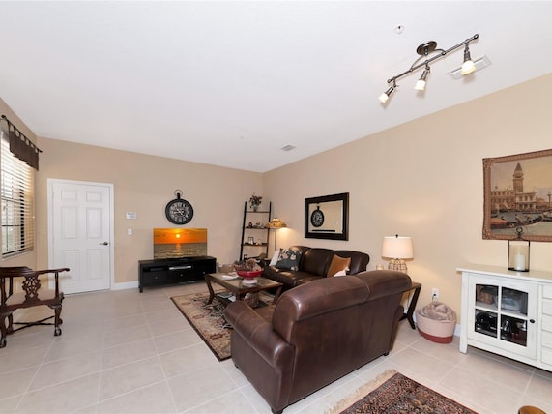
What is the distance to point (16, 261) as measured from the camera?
3430 mm

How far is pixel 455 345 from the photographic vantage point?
266 cm

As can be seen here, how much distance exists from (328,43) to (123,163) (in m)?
4.64

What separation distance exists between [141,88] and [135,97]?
0.25 metres

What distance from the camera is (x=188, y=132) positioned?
3935 mm

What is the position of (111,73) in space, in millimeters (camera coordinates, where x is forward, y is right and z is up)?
(2406, -1579, 1289)

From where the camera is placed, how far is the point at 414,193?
10.9 ft

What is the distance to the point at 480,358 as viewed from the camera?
2401 mm

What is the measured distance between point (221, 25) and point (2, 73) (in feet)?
7.89

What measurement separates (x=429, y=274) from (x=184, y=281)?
14.5 feet

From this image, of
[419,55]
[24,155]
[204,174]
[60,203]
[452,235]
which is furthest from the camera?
[204,174]

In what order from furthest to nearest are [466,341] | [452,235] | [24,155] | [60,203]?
[60,203] > [24,155] > [452,235] > [466,341]

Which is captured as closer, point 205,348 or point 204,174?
point 205,348

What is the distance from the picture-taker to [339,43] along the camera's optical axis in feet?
6.36

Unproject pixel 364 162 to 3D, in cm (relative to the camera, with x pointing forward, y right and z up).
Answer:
(399, 147, 74)

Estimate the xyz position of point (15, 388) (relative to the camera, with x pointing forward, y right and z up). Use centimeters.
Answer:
(202, -208, -145)

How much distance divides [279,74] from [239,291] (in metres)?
2.62

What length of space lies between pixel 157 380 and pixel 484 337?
121 inches

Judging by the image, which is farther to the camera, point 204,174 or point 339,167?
point 204,174

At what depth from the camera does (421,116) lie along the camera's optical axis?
324 cm

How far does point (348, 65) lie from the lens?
221cm

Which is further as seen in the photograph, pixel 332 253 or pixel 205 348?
pixel 332 253

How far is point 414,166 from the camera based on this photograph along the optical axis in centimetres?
332
